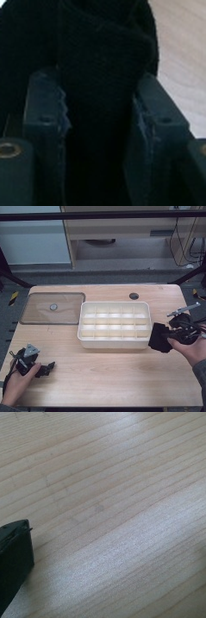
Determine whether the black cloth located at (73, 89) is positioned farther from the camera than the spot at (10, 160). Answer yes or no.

yes

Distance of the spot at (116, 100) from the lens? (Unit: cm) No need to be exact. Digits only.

9

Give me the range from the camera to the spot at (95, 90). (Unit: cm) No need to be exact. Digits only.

9

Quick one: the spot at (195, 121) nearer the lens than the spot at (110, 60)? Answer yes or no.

no

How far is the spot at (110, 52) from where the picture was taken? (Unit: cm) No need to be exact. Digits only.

8

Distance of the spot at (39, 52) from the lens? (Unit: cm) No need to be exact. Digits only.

10

